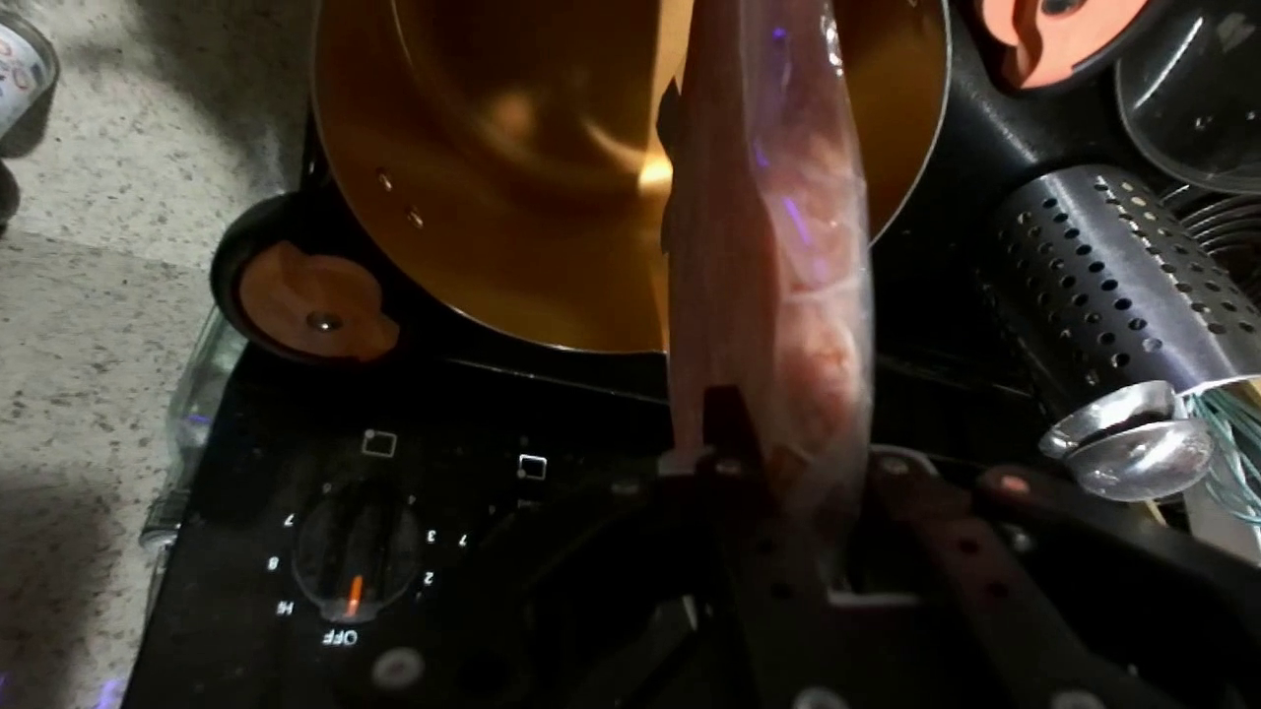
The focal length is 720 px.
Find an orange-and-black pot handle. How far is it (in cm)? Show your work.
Position in the image: (309, 301)
Endpoints: (248, 209), (345, 365)
Size in pixels = √((345 − 248)² + (365 − 209)²) = 184 px
Actual size ≈ 6.9 cm
Depth = focal length × actual size ÷ size in pixels = 720 × 6.9 ÷ 184 = 27.0 cm
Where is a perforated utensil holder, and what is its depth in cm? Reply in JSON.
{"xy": [1123, 286], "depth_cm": 39.5}
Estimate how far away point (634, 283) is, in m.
0.383
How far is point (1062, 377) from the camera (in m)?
0.409
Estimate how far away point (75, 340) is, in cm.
43.8
